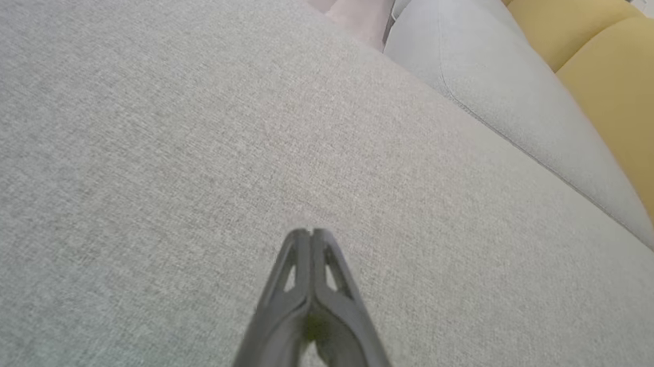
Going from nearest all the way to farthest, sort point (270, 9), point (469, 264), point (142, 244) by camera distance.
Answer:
1. point (142, 244)
2. point (469, 264)
3. point (270, 9)

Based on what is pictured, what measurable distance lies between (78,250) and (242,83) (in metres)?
0.138

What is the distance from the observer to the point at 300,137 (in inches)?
8.95

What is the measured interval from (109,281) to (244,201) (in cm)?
6.6

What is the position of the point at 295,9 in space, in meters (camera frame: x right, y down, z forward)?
(-0.030, -0.163, 0.375)

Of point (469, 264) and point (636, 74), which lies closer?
point (469, 264)

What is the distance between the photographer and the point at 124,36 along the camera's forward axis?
0.692ft

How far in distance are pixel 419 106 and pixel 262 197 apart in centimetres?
21.9

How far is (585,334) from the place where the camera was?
248mm

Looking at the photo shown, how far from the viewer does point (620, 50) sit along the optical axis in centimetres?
128.2

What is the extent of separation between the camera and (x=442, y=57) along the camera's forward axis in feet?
2.480

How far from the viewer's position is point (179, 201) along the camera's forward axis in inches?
6.37

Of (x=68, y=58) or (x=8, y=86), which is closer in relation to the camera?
(x=8, y=86)

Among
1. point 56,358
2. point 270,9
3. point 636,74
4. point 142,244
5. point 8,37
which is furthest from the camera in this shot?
point 636,74

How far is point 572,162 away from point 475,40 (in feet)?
1.217

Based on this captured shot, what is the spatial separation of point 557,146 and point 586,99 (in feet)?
2.503

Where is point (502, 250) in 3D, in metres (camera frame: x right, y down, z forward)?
(0.115, 0.044, 0.260)

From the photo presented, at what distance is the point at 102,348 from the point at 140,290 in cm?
2.2

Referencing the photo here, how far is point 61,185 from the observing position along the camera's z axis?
0.141m

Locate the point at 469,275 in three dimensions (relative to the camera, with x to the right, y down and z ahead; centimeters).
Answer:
(8.2, 5.3, 22.6)

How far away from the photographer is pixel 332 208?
0.204 m

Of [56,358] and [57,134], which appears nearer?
[56,358]

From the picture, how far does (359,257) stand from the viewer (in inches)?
7.54
